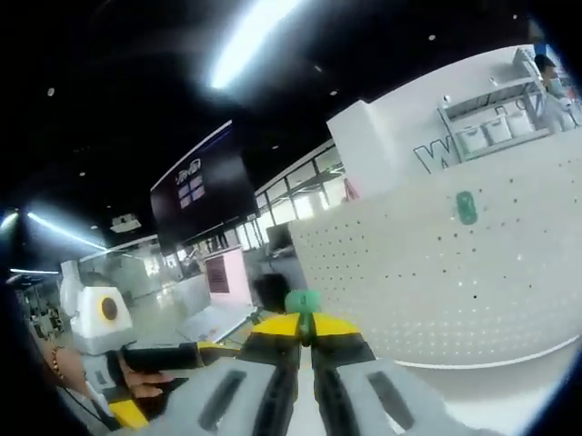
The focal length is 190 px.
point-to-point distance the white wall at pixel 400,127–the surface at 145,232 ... 6.79 meters
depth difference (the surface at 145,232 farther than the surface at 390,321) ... 4.16 meters
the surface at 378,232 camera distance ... 0.29 meters
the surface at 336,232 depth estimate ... 0.36 meters
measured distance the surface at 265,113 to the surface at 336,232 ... 2.68 meters
